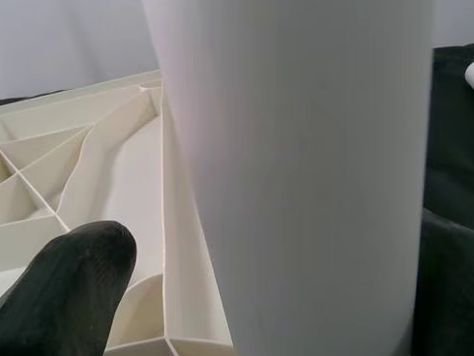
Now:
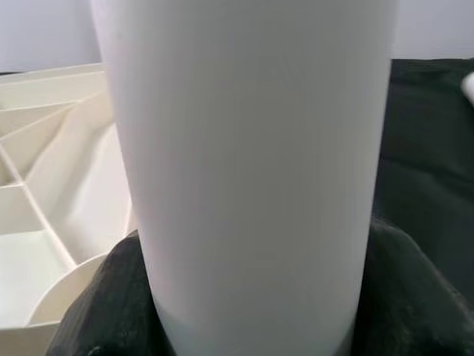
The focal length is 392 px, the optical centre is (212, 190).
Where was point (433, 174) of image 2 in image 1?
[447, 167]
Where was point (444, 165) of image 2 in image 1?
[456, 158]
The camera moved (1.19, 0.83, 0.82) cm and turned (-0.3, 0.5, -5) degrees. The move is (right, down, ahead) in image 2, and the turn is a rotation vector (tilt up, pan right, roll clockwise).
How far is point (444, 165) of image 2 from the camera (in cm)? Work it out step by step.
In image 1: (456, 158)
Lens distortion: small
Without the rotation = (456, 158) rotated by (0.3, -0.5, 5) degrees = (453, 177)
Parallax in y = 177 - 165 = 12 px
Pixels from centre = 177 - 190 = -13 px
Depth = (focal length * move down - pixels from centre * move ahead) / parallax = (392 * 0.83 - (-13) * 0.82) / 12 = (325.36 - (-10.66)) / 12 = 336.02 / 12 = 28.0 cm
